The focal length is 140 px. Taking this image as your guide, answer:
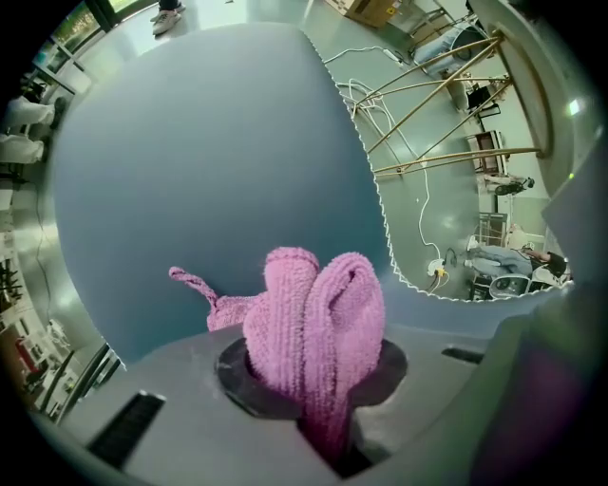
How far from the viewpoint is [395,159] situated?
666 mm

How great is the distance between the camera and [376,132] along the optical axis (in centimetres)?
60.8

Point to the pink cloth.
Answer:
[317, 324]

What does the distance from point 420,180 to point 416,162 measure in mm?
234

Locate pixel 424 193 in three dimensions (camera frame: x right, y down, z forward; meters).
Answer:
(0.796, -0.330, 0.783)

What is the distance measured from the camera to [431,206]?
83.3 cm

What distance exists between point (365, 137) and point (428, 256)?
3.157 ft

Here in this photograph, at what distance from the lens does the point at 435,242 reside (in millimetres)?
916

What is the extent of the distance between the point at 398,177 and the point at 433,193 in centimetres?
43.9

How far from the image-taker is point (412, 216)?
2.525ft

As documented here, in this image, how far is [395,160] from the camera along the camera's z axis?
66.6 cm

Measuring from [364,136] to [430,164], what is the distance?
64.4 cm

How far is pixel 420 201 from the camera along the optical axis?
779 mm

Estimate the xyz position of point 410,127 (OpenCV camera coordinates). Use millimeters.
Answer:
(699, -766, 679)

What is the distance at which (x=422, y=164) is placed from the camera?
0.737 metres
